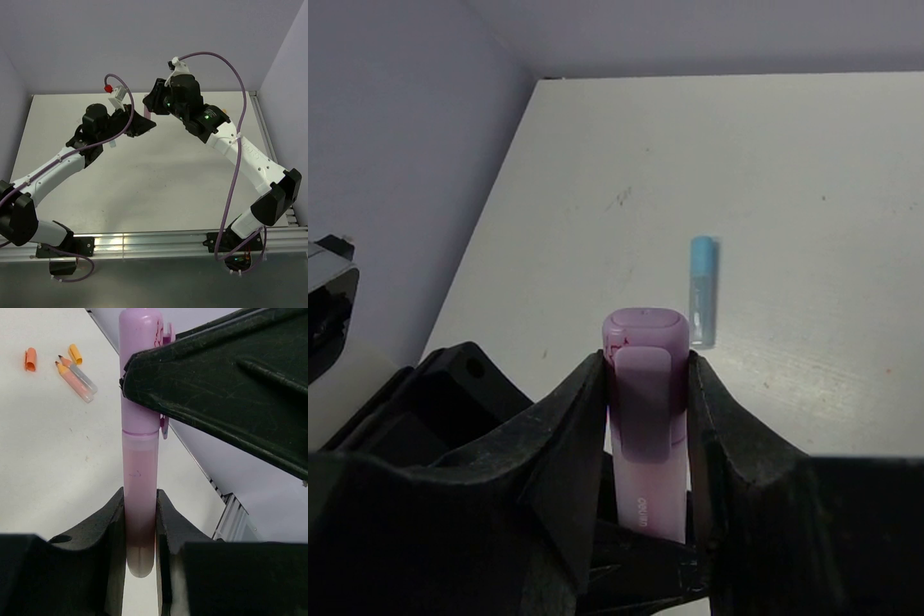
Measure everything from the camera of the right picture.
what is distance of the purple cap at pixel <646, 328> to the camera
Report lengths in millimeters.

135

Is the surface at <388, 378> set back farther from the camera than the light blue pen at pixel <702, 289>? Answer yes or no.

no

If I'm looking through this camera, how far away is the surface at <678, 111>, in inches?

24.5

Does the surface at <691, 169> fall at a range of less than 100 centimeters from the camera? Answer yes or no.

yes

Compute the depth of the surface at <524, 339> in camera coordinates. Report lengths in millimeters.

650

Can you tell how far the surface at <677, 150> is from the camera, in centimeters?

60.4

